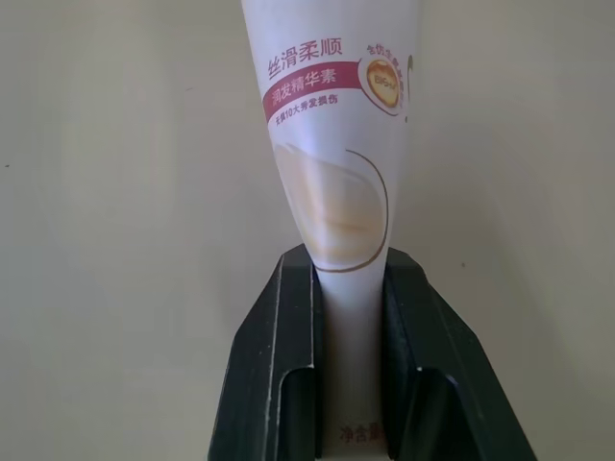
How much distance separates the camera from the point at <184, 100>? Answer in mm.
137 mm

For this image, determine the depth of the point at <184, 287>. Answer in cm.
11.4 cm

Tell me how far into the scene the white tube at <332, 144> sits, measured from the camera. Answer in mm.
66 mm

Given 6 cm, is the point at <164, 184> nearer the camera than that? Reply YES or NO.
NO

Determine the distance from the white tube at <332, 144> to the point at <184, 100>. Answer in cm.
9.1 cm

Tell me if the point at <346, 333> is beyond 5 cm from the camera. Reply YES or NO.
YES

